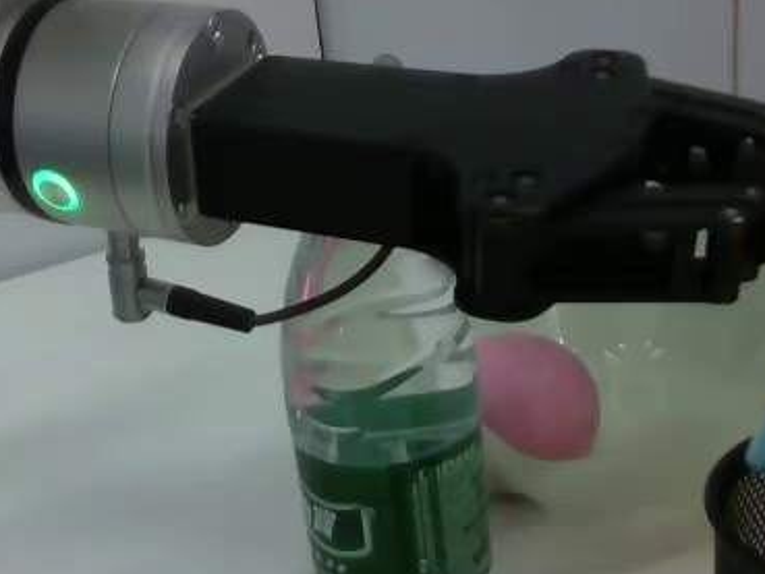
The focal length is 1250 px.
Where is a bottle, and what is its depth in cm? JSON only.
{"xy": [378, 363], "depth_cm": 36.2}
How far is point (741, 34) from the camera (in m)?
0.54
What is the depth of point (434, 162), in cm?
28.1
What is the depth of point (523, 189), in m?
0.27
